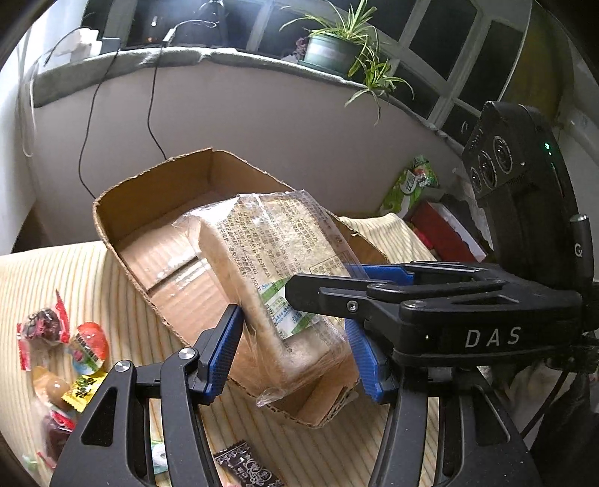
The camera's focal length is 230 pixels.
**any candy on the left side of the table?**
Yes, several wrapped pieces.

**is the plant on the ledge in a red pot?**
No, the pot is green.

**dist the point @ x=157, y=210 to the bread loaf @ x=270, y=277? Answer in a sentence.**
They're about 19.1 cm apart.

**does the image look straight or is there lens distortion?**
Strong wide-angle distortion, straight edges look curved.

